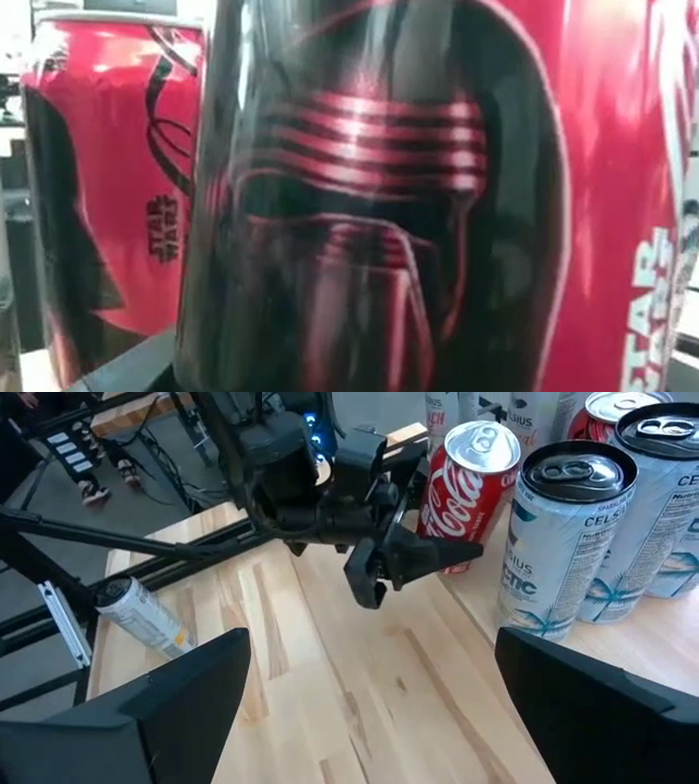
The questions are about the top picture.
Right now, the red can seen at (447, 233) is 2.3 in from the gripper tips.
